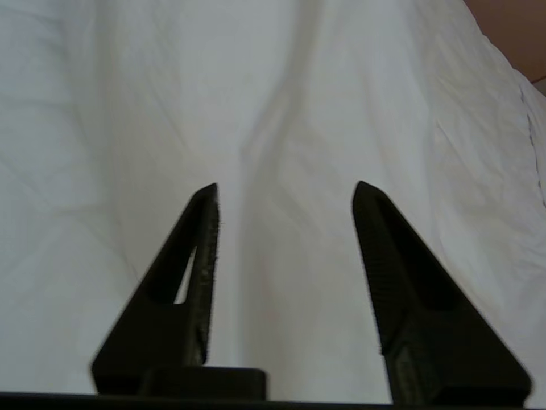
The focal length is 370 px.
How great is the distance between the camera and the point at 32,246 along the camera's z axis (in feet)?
0.953

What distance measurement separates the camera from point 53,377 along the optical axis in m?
0.268

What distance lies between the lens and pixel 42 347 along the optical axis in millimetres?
270

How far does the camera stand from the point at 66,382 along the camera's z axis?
272 mm

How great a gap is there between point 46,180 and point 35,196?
1.8 centimetres

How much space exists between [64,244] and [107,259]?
0.037 metres

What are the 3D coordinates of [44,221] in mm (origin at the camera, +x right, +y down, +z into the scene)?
(-195, 14, 303)

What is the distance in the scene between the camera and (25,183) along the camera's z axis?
307mm

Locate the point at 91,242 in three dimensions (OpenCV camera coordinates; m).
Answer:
(-0.162, 0.033, 0.319)

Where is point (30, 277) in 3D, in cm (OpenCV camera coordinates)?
(-19.2, 5.8, 28.1)

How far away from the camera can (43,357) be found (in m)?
0.269

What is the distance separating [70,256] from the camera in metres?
0.304

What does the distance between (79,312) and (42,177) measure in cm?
12.4

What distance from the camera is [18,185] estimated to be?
30.3 cm

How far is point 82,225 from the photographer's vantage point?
1.053ft
